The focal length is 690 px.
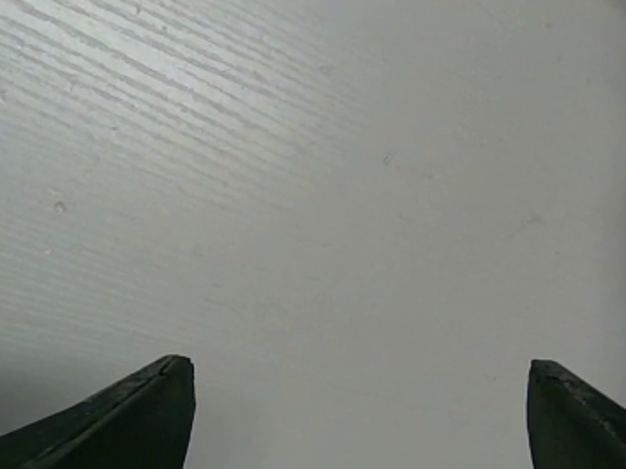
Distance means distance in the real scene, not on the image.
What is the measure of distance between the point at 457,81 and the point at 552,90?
64mm

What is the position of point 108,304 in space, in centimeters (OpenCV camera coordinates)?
(-7.8, 2.7, 27.5)

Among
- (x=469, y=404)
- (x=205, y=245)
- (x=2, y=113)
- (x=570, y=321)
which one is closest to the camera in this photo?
(x=2, y=113)

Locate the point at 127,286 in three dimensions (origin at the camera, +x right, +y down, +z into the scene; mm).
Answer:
(-72, 21, 277)

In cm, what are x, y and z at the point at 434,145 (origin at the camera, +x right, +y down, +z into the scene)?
(5.9, -4.3, 33.6)

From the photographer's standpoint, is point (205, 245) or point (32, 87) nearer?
point (32, 87)

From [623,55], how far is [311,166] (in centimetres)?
20.9

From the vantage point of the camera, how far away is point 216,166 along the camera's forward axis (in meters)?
0.290

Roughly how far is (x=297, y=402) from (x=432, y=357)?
0.077m

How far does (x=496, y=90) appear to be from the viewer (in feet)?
1.151

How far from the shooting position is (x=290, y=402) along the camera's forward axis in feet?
1.027

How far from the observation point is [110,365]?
27.7cm

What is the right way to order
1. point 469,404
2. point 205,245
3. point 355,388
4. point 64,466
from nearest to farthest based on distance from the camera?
point 64,466 < point 205,245 < point 355,388 < point 469,404

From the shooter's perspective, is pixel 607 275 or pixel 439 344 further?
pixel 607 275

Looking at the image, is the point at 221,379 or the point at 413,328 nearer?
the point at 221,379

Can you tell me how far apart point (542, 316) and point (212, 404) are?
0.630 ft

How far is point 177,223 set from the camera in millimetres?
284

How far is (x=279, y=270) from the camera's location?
1.002ft

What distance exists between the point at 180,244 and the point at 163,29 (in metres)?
0.082

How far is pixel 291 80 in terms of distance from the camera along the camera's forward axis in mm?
301

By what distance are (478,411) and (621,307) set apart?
0.121 metres

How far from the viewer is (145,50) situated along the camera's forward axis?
0.274 m

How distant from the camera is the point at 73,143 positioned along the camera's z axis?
0.871 ft
